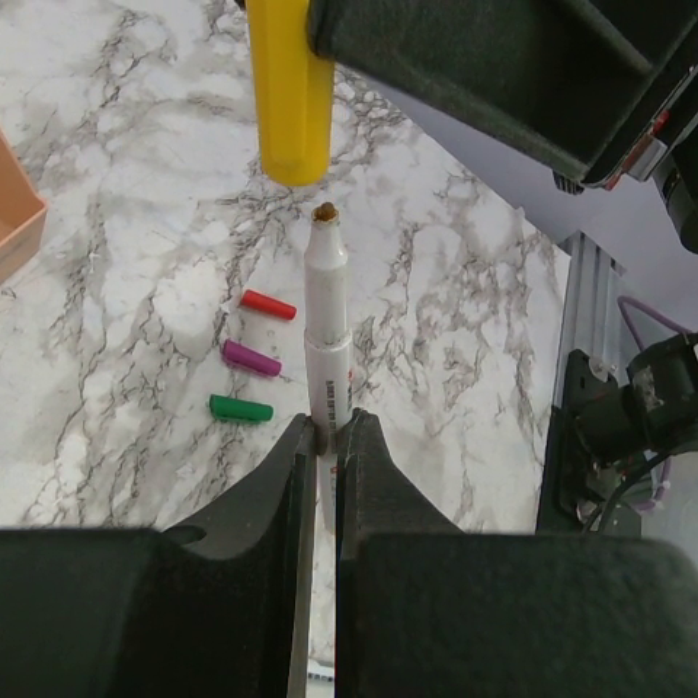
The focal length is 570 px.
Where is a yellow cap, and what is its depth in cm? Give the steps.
Location: (291, 87)
Endpoints: (255, 95), (332, 87)
Span in the image = √((332 - 255)² + (95 - 87)²) = 77 px
Physical span ≈ 1.0 cm
Distance from the camera = focal length × physical span / span in the image = 570 × 1.0 / 77 = 7.4 cm
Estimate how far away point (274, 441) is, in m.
0.379
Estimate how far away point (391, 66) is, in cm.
7.8
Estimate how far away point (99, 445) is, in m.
0.318
